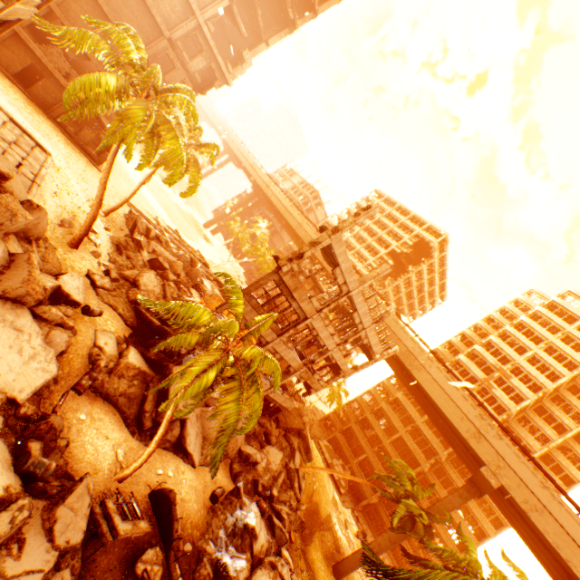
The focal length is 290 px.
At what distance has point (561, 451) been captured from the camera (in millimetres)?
47562

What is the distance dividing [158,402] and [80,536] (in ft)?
20.4

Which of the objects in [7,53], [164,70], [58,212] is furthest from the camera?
[164,70]

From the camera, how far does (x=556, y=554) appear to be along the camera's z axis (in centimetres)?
2191

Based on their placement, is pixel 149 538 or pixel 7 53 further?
pixel 7 53

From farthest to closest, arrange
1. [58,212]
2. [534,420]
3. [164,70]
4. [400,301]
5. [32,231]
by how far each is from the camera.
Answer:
[400,301], [534,420], [164,70], [58,212], [32,231]

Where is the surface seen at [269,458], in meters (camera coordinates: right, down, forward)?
(-1.51, 12.47, 21.52)

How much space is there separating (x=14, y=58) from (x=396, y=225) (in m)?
63.5

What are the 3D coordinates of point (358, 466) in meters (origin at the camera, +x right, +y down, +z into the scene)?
(10.47, 26.97, 44.38)

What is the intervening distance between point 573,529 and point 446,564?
32.6 ft

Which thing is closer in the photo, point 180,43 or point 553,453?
point 180,43

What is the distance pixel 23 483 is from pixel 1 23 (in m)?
17.1

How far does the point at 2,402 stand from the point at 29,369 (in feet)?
5.22

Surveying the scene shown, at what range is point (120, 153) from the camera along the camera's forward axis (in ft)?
144

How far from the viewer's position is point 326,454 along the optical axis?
43.2m

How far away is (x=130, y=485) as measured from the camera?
464 inches

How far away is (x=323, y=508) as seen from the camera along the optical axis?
3156cm

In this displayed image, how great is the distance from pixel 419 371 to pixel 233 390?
28378mm

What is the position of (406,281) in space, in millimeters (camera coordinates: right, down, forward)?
(26001, -1922, 64750)

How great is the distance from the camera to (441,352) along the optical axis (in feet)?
177

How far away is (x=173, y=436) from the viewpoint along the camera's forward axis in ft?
48.1

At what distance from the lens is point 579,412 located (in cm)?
4216

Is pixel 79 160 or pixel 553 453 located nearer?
pixel 79 160
